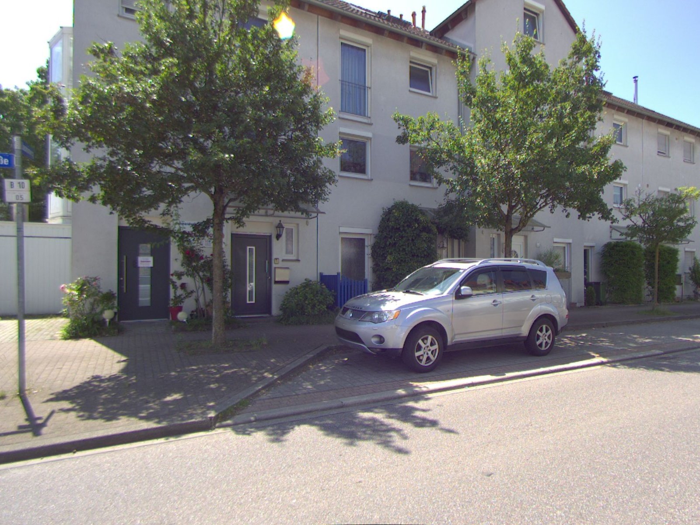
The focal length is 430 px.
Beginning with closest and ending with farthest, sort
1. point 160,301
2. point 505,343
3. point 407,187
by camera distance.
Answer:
1. point 505,343
2. point 160,301
3. point 407,187

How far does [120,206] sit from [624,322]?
12.3 meters

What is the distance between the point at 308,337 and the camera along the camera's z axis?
8.31 metres

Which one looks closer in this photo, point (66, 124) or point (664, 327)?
point (66, 124)

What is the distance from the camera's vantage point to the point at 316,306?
1071cm

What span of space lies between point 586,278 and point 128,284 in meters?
16.8

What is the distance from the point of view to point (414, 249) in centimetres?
1180

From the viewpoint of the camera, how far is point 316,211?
1203cm

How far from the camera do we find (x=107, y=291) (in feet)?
31.5

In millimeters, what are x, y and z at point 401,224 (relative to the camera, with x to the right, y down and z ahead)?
(1454, -1019, 11920)

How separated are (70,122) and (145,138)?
100 centimetres

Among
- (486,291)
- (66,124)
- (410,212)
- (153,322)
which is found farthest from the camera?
(410,212)

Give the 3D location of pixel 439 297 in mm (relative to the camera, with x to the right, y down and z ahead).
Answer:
(1387, 518, 6600)

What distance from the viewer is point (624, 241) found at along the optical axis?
16.5 meters

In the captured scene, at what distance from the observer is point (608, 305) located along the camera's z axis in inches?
588

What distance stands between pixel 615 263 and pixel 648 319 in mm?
4991

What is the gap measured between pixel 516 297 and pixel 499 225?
528 cm

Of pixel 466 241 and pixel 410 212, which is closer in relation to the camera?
pixel 410 212

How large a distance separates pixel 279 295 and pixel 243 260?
128 centimetres

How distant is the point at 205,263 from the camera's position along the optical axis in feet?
30.8

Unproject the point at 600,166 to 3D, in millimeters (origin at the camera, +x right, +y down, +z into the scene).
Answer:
(5320, -1955, 8809)

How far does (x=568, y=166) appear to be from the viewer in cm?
878
